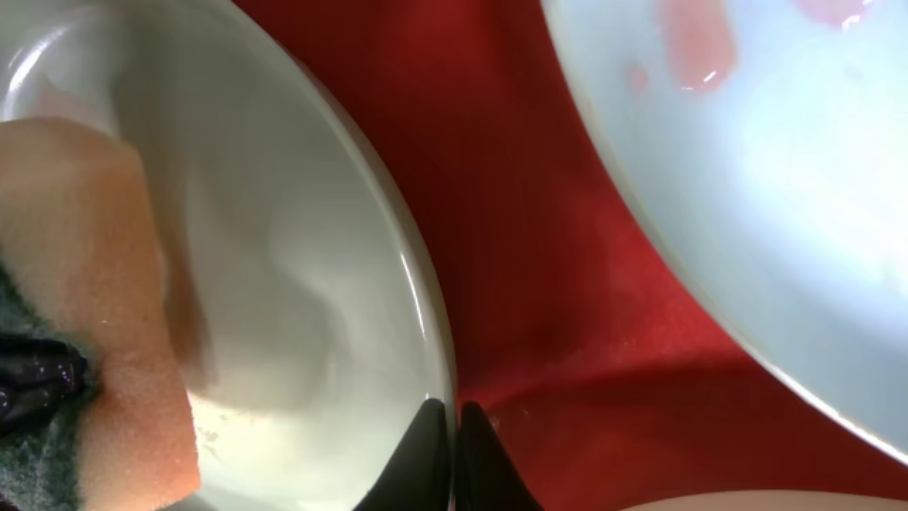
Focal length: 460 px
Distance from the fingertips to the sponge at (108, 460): 0.08 m.
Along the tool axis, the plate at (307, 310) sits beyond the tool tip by 0.03 m.
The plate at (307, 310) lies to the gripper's left.
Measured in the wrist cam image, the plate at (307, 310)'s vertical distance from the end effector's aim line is 0.01 m up.
